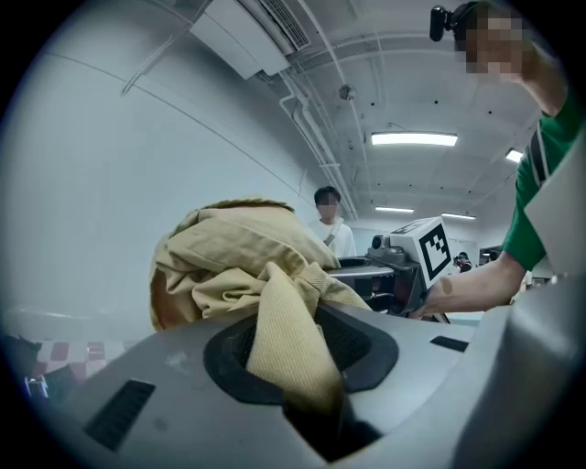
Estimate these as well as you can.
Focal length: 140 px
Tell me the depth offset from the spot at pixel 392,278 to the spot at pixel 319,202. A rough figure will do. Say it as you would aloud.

Three feet

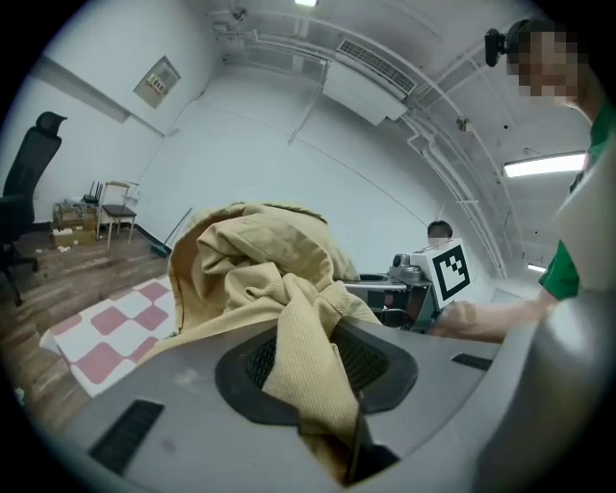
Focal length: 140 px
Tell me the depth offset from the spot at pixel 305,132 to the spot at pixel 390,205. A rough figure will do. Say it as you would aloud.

One foot

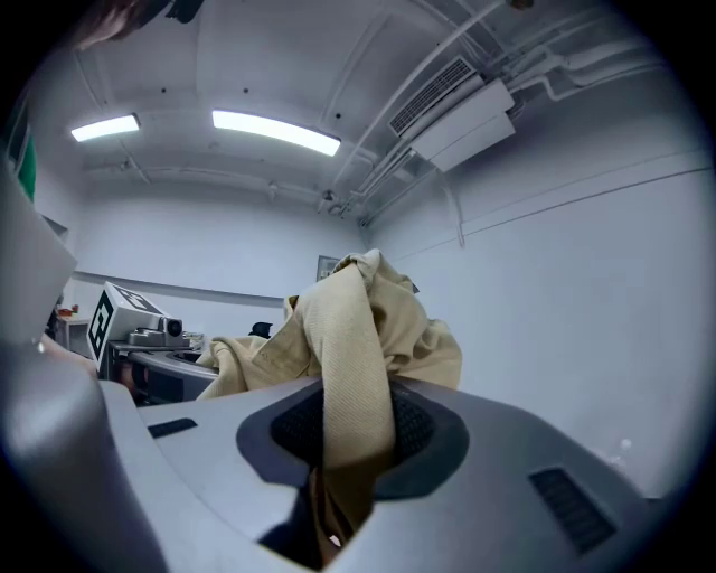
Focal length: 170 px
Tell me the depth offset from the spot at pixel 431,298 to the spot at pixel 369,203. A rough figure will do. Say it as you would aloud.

Three feet

